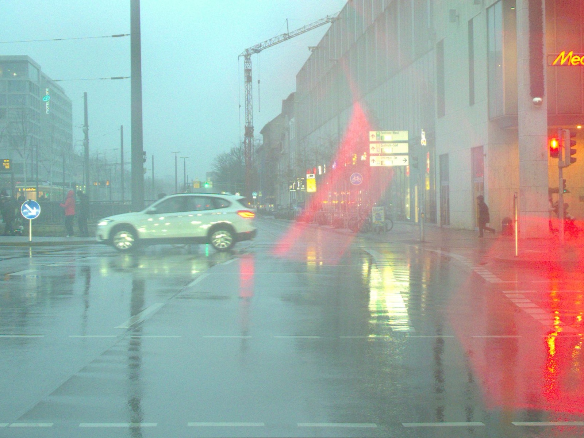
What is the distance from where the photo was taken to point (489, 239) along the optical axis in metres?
56.5

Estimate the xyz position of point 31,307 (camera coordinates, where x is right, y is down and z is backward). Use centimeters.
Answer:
(-819, 276, -3922)

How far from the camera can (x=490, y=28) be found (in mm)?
52407

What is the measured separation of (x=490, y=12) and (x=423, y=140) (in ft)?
23.3

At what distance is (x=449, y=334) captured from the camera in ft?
186

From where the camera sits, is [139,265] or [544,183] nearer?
[139,265]

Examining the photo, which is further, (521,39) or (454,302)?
(454,302)

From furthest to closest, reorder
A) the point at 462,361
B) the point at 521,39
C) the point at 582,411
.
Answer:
the point at 462,361 → the point at 521,39 → the point at 582,411

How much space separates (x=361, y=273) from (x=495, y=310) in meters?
7.96

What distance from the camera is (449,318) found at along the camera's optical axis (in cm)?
5642

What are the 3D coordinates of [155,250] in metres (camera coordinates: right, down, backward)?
(-3.71, 0.84, -33.94)

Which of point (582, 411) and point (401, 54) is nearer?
point (582, 411)

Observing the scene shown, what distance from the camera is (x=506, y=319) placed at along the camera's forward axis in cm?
5095

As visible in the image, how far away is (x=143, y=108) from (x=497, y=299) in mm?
19672

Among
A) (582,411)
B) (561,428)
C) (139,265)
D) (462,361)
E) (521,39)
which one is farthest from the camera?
(462,361)

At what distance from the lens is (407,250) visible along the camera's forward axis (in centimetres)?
5694

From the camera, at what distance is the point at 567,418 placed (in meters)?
8.35

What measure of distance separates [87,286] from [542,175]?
1687 cm

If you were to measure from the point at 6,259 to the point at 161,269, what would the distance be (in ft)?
24.3

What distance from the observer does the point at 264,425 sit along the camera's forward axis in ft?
26.8

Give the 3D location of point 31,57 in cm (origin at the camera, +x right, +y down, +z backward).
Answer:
(-815, -500, -3902)

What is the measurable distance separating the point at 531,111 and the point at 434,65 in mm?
11389

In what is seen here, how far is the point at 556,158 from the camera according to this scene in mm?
45076
